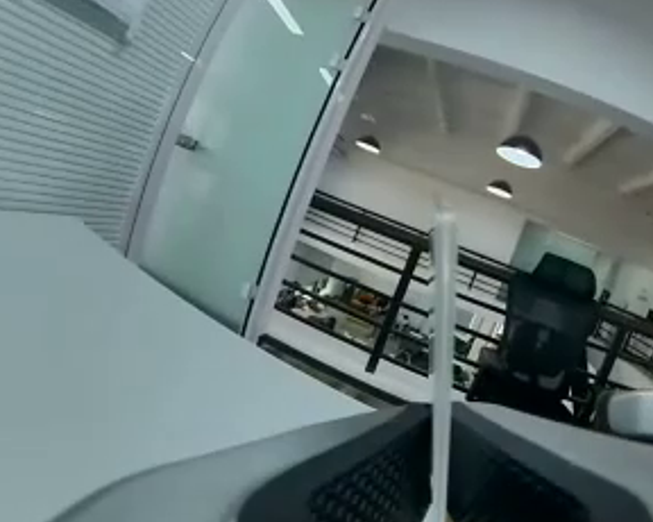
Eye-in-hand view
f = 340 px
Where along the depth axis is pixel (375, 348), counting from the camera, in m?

Depth: 2.11 meters.

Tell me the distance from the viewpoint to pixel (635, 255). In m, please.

It's 3.11 meters away.

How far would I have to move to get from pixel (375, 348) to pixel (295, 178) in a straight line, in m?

approx 1.12 meters

